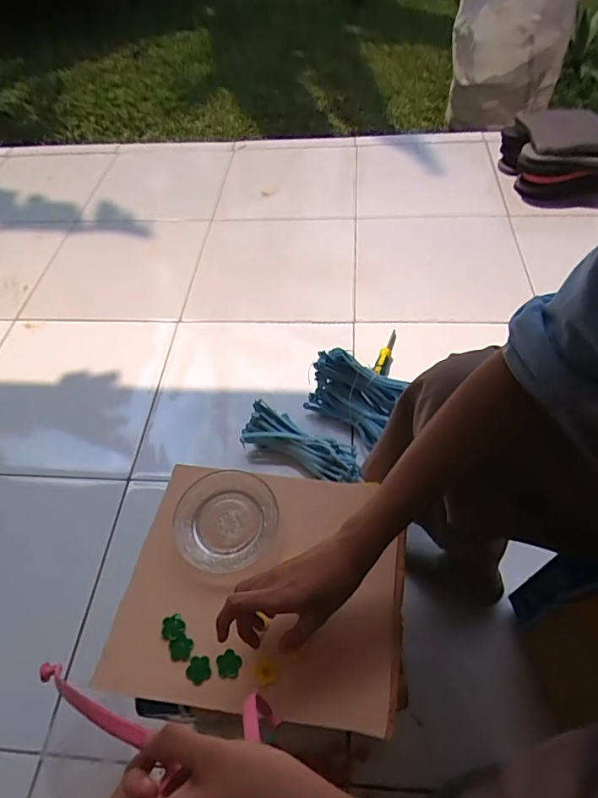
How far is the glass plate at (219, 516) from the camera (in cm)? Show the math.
Edge pixels: (172, 522), (278, 522)
True span ≈ 11.8 cm
Span in the image = 278 − 172 = 106 px
Focal length ≈ 480 px
Distance = focal length × true span / span in the image = 480 × 11.8 / 106 = 53.4 cm
